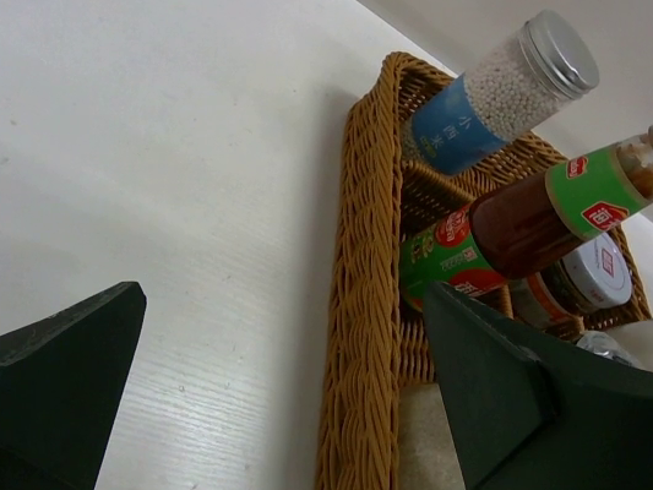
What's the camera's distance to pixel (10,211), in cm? 22.0 centimetres
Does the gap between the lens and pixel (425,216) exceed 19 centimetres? Yes
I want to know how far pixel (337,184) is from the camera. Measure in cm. 36.4 centimetres
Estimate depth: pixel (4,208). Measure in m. 0.219 metres
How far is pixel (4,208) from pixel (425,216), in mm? 270 millimetres
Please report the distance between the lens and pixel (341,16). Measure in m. 0.476 metres
